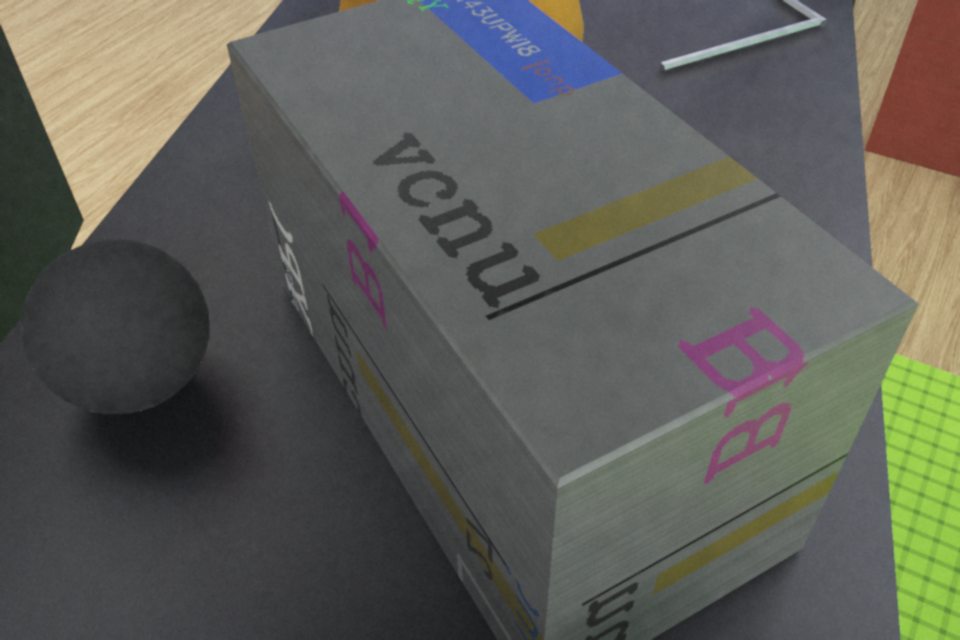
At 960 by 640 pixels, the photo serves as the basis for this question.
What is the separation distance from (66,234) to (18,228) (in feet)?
0.185

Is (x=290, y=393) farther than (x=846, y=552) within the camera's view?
Yes

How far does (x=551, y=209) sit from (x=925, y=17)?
179.6cm

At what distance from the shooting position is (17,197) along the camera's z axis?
1.561 feet

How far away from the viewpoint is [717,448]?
0.132 meters

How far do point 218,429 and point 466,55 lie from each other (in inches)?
4.01

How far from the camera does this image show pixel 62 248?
1.730 ft

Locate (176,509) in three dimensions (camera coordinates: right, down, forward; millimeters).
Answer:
(-66, 41, 197)

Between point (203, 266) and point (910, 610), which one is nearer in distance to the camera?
point (203, 266)

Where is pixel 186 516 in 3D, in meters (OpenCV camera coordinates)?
(-0.063, 0.042, 0.196)

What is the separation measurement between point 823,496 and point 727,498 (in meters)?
0.036

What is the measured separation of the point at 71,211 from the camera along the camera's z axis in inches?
21.21

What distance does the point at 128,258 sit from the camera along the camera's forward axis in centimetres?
19.6

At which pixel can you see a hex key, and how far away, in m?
(752,40), 0.325 m

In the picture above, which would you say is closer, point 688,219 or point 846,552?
point 688,219

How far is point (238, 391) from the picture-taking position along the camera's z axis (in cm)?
21.9

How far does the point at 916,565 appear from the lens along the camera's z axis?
0.475 meters

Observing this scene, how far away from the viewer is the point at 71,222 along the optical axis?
21.20 inches
